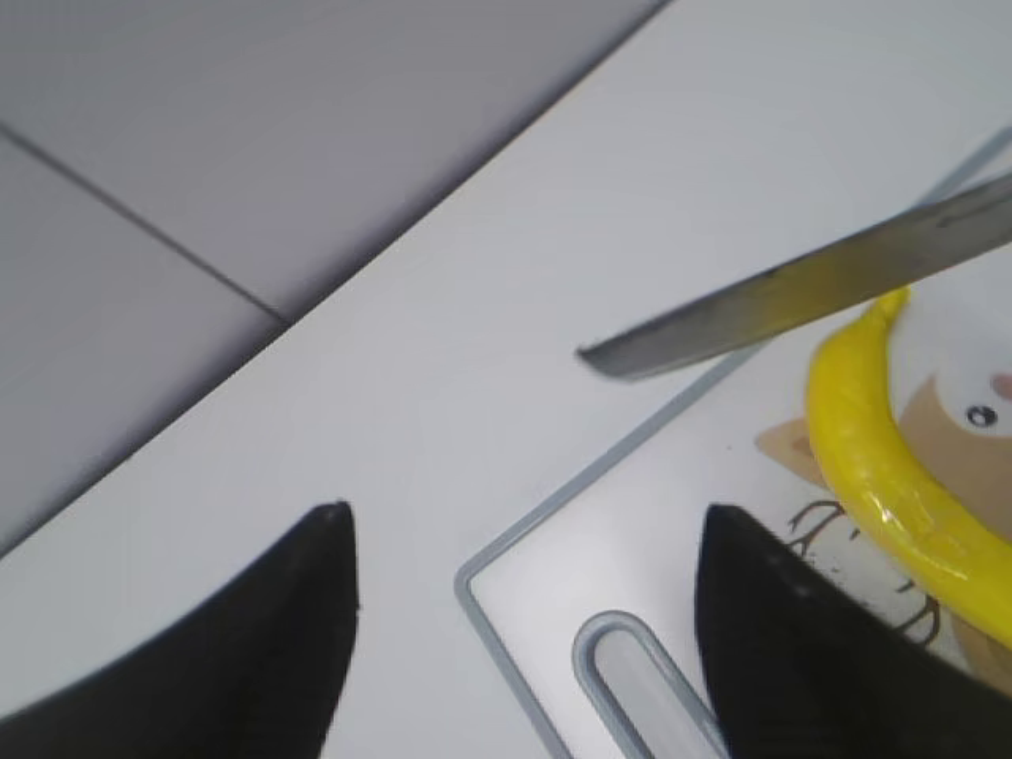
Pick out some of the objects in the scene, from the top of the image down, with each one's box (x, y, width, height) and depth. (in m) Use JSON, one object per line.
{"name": "white cutting board", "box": [471, 248, 541, 509], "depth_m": 0.365}
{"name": "yellow banana", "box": [806, 289, 206, 359], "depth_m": 0.320}

